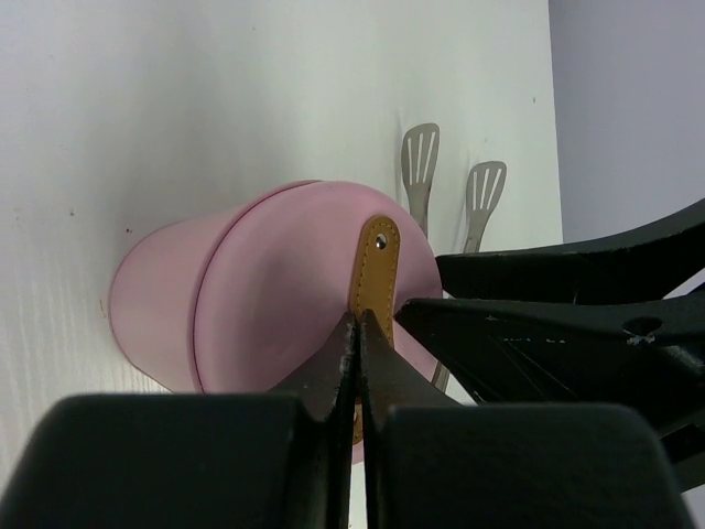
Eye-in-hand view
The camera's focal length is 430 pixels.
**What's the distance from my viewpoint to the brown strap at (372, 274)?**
about 15.6 centimeters

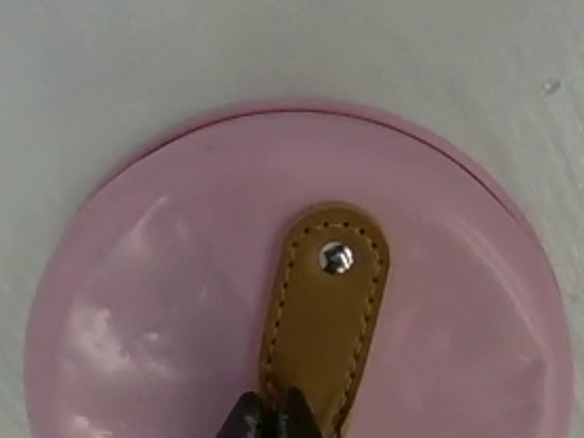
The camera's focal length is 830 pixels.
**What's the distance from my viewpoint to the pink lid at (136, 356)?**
about 15.4 centimeters

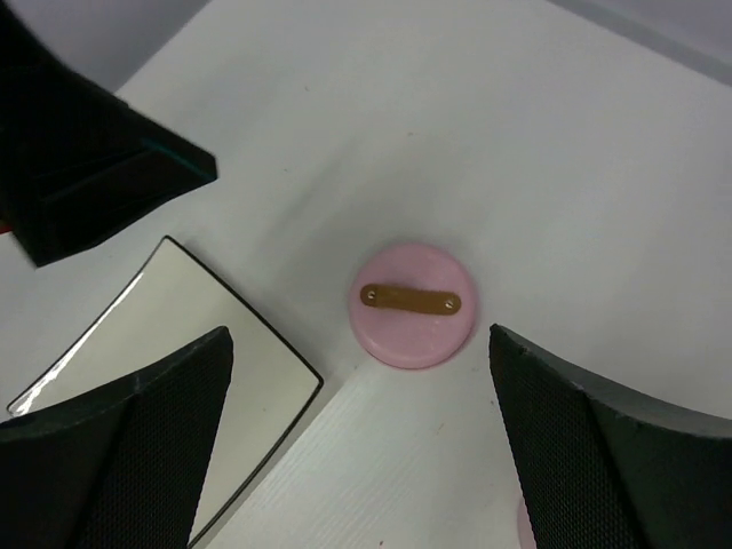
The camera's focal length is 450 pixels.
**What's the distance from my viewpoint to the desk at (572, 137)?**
about 40.9 centimeters

